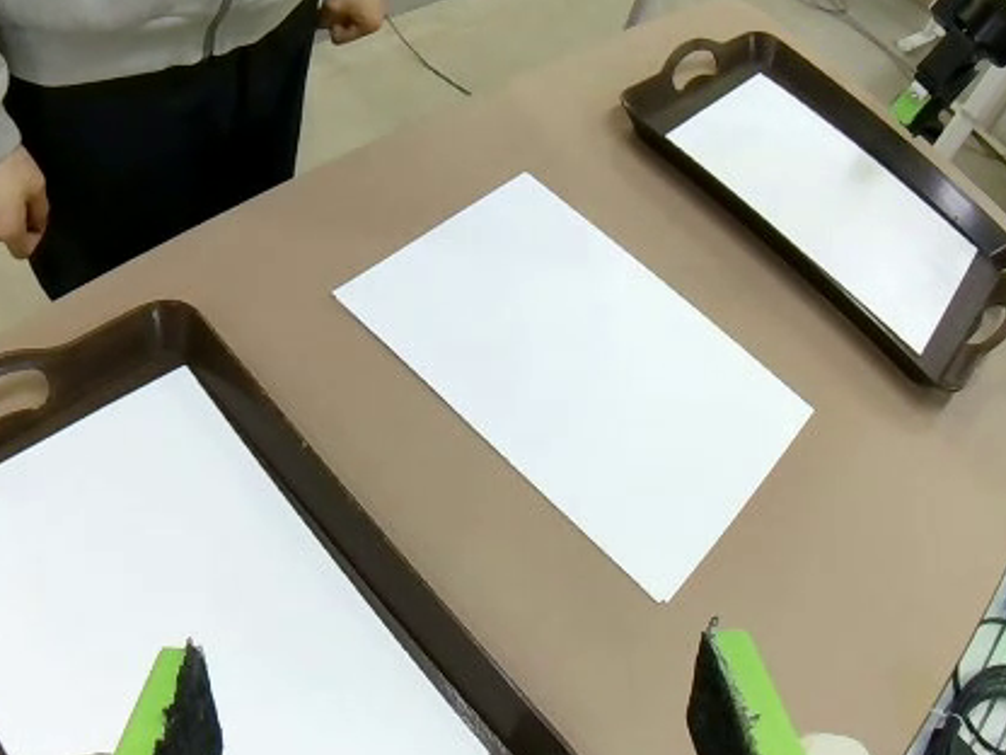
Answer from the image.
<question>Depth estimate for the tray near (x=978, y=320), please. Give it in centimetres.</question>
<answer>70 cm.</answer>
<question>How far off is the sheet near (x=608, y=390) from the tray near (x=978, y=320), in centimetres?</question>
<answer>41 cm.</answer>
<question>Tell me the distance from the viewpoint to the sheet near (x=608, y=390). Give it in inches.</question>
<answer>23 in.</answer>
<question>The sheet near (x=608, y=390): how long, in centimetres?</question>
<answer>30 cm.</answer>
